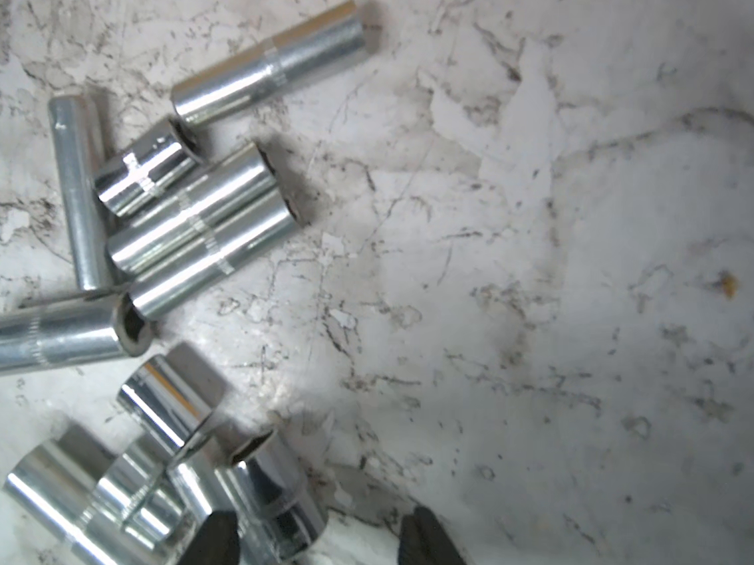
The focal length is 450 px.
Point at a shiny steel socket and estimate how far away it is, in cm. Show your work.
Pixel: (319, 46)
Opposite edges: (176, 112), (363, 26)
Span in the image = √((363 − 176)² + (112 − 26)²) = 206 px
True span ≈ 4.9 cm
Distance = focal length × true span / span in the image = 450 × 4.9 / 206 = 10.7 cm
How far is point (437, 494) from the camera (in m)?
0.12
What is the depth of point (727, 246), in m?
0.10
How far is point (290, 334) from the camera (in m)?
0.12
